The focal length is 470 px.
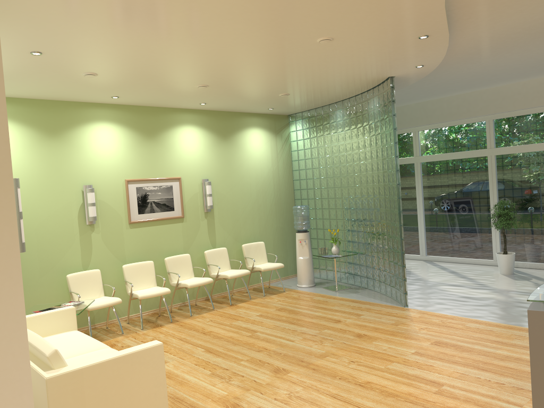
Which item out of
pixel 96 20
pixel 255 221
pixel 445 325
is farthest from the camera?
pixel 255 221

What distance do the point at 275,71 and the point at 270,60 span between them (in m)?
0.53

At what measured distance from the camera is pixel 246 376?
4.78 metres

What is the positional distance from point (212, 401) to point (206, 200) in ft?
14.6

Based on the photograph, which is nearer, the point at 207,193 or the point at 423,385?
the point at 423,385

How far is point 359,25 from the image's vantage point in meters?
4.44

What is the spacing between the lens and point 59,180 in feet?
22.1

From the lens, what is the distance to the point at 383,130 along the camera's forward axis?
7.24 metres

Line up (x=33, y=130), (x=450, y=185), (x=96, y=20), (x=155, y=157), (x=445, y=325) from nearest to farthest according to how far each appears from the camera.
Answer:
(x=96, y=20)
(x=445, y=325)
(x=33, y=130)
(x=155, y=157)
(x=450, y=185)

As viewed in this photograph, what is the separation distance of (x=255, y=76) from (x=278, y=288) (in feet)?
13.8

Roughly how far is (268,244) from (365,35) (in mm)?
5277

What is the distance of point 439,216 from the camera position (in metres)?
10.3

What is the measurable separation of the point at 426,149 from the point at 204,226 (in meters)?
5.30

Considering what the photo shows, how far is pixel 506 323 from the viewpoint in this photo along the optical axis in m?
5.84

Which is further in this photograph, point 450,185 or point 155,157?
point 450,185

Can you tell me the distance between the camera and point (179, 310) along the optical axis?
302 inches

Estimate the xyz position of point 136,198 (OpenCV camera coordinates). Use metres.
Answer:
(-2.16, -0.08, 7.48)

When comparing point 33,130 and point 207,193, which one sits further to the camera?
point 207,193

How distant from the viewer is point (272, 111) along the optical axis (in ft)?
30.0

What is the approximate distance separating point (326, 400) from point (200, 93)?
15.2 ft

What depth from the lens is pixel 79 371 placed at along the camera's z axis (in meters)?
3.27

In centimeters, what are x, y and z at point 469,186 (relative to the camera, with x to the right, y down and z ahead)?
(409, -37, 973)

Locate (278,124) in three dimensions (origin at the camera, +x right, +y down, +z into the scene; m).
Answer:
(0.12, -1.61, 9.54)
